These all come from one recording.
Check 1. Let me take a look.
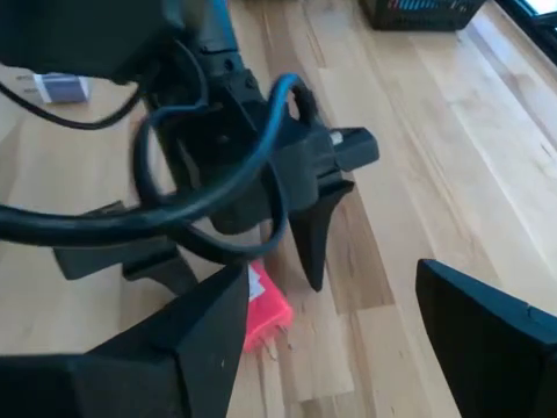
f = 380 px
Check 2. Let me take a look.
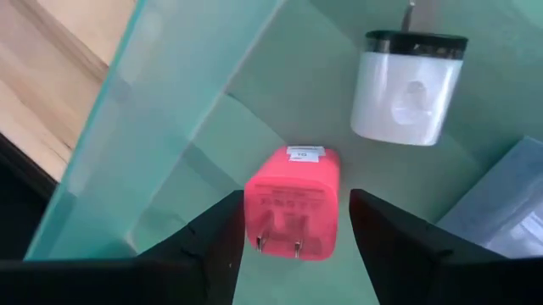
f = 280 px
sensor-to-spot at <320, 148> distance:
13.0 cm
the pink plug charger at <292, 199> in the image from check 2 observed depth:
9.3 cm
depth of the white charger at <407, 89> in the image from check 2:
8.2 cm
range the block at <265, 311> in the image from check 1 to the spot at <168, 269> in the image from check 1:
6.0 cm
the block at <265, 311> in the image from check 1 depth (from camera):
22.1 cm
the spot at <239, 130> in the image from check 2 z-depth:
13.8 cm
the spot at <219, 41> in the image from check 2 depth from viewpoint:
12.6 cm
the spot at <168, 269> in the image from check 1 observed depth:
20.0 cm
